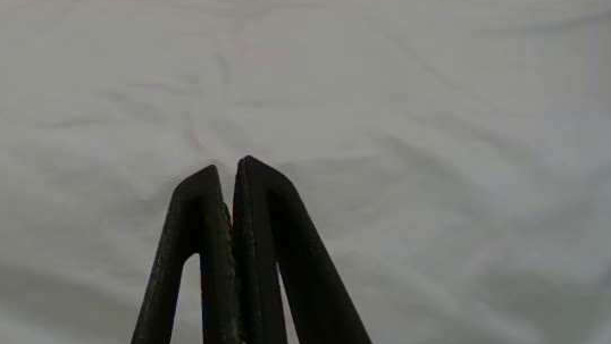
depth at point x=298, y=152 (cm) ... 45.0
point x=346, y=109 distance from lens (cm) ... 47.3
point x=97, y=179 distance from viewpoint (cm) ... 43.9
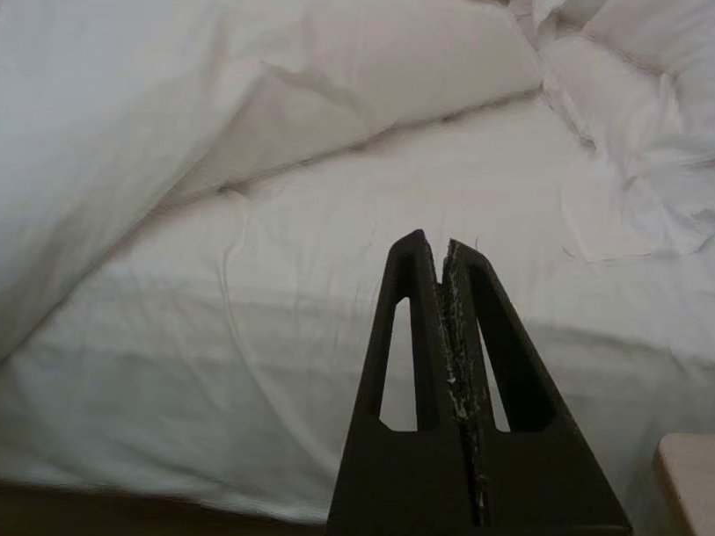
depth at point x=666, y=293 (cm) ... 44.0
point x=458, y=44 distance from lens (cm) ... 72.6
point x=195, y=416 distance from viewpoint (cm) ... 49.0
